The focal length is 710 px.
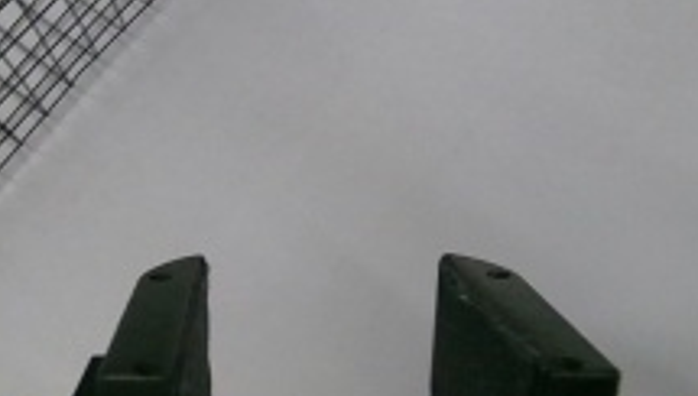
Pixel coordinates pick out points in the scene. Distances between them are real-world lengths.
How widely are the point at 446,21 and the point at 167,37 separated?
0.09m

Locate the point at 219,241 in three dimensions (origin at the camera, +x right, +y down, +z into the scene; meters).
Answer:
(-0.040, 0.013, 0.213)

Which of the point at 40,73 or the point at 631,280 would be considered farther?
the point at 40,73

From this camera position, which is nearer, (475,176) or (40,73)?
(475,176)

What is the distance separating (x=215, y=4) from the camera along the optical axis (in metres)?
0.25

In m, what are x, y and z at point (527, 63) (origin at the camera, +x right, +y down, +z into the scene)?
(0.054, -0.041, 0.232)

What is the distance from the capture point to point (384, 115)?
8.94 inches

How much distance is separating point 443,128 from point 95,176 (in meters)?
0.11

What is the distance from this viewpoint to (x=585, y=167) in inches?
8.58

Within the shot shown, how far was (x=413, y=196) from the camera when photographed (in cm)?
21.6

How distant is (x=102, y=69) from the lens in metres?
0.24

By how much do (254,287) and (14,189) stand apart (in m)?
0.09

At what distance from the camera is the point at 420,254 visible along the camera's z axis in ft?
0.69

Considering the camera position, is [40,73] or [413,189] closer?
[413,189]

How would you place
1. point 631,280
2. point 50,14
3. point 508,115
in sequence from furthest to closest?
point 50,14 > point 508,115 > point 631,280

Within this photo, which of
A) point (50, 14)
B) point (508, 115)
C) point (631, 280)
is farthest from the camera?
point (50, 14)

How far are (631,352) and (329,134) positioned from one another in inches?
4.18

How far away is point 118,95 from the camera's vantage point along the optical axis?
0.770 ft

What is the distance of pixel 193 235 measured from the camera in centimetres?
21.4

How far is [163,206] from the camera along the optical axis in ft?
0.71

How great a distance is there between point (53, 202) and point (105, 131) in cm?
2.9

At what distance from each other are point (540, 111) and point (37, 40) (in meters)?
0.17

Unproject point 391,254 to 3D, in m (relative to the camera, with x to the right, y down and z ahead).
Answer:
(0.012, 0.017, 0.209)
